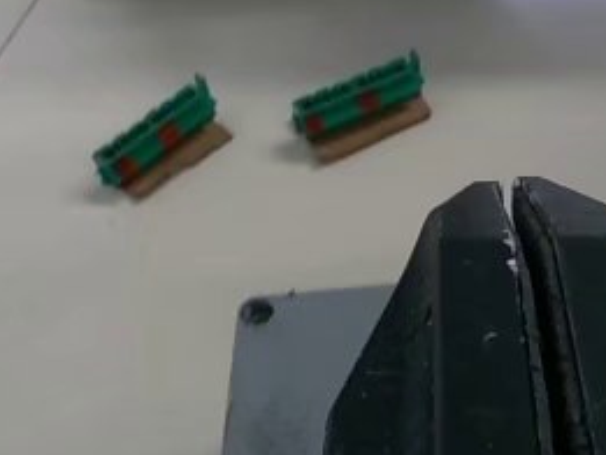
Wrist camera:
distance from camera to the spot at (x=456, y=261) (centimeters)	7
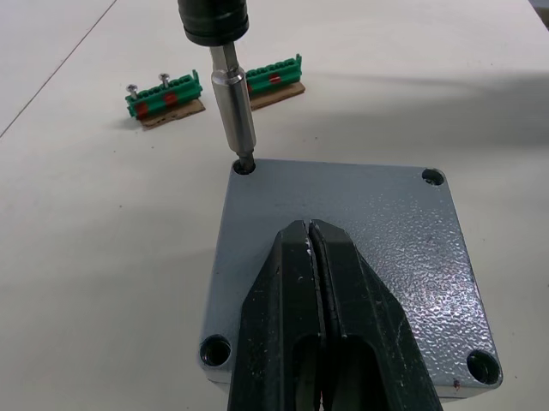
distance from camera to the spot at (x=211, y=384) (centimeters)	11
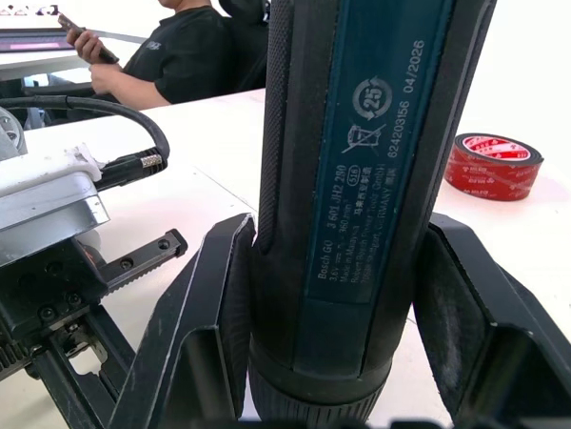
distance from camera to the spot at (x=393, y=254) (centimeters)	7
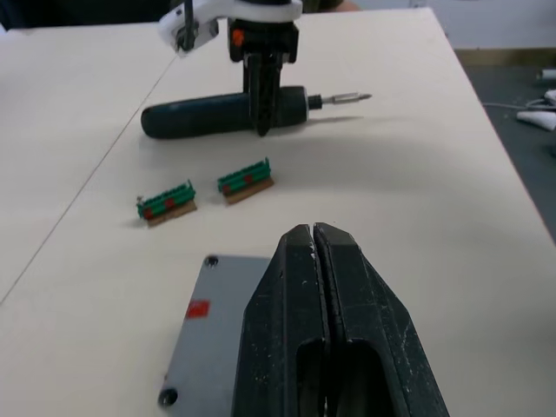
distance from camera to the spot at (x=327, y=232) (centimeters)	8
